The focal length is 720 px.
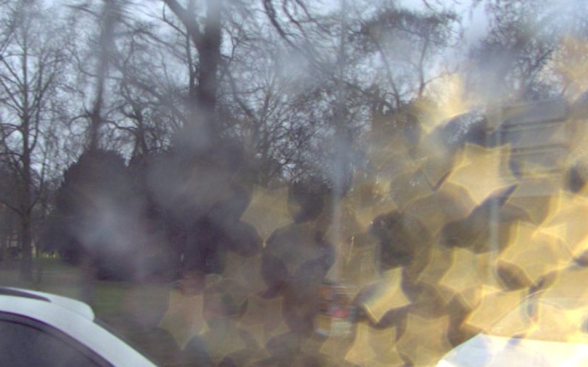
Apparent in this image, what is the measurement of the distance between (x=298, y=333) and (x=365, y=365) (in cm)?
179

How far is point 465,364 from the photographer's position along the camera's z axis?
6.80 metres

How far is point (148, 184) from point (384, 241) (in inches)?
1311

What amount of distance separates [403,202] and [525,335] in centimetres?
2018

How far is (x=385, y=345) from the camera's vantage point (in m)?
12.3

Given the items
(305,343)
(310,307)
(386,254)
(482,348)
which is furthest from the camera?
(386,254)

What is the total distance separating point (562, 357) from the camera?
651cm

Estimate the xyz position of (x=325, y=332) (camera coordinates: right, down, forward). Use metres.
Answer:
(0.52, 2.42, 12.46)

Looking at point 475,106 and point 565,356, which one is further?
point 475,106

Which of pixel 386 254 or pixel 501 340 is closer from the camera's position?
pixel 501 340

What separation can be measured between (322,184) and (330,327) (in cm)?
2630

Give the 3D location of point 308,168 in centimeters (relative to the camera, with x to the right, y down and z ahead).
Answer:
(62, -69, 3756)

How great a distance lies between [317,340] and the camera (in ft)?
36.1

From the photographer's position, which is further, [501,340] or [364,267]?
[364,267]

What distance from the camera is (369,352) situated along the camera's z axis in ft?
38.3

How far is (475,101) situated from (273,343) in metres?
12.1

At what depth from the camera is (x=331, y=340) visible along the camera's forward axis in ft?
39.7

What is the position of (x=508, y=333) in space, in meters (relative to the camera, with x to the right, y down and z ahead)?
(2.00, 1.40, 7.39)

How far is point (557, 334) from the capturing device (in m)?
7.10

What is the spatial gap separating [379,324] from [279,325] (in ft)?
7.50

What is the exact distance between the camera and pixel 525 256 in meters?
22.8

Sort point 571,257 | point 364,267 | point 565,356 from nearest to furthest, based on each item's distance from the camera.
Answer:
point 565,356 < point 364,267 < point 571,257

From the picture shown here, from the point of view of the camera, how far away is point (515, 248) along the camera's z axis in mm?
23081
